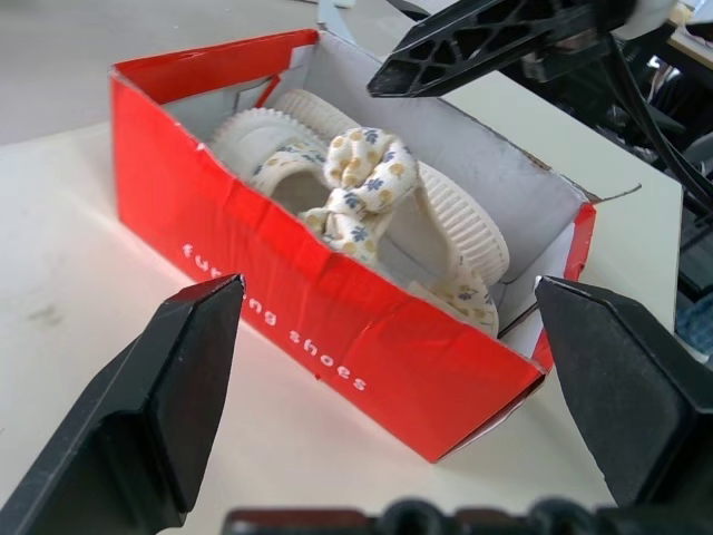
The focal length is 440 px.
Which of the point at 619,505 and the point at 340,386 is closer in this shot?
the point at 619,505

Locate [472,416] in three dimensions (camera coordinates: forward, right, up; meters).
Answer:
(0.161, 0.043, -0.053)

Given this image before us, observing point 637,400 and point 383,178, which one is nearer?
point 637,400

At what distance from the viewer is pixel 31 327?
0.163 m

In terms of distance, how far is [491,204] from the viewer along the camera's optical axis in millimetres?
264

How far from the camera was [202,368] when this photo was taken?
0.247 feet

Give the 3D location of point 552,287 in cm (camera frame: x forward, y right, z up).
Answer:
(9.7, 4.4, -0.4)

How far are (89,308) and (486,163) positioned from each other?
0.706 feet

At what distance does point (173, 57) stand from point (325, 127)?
0.309 ft

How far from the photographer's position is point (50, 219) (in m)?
0.196

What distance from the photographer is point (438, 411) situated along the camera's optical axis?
0.550ft

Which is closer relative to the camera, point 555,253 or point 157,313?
point 157,313

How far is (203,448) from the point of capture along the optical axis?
0.075m

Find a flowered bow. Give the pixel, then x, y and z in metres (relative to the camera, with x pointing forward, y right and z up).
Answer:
(363, 177), at (0.174, 0.003, 0.037)

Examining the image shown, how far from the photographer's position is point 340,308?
0.530 ft

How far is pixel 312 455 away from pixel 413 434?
1.67 inches

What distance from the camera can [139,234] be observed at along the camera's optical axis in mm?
208

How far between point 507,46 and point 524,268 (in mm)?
142
